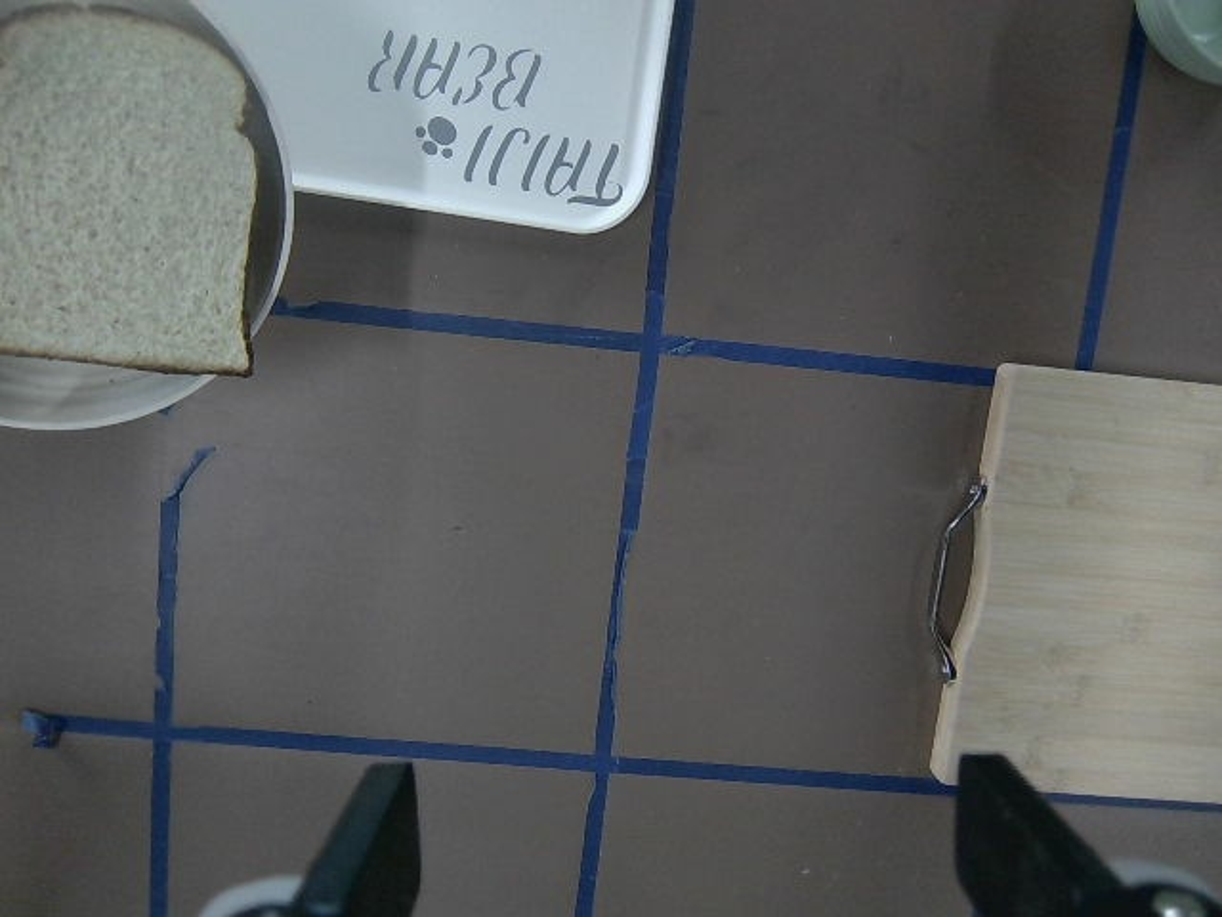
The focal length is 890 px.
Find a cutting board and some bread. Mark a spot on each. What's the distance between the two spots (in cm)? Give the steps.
Cutting board: pixel (1089, 640), depth ≈ 48.7 cm
Bread: pixel (125, 151), depth ≈ 33.6 cm
Difference in the image plane ≈ 49.6 cm
Depth difference = 48.7 − 33.6 = 15.1 cm
Total distance = √(difference in the image plane² + depth difference²) = √(49.6² + 15.1²) = 51.8 cm
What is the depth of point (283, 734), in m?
0.489
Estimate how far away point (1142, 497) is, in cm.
47.5
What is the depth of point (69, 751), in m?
0.484
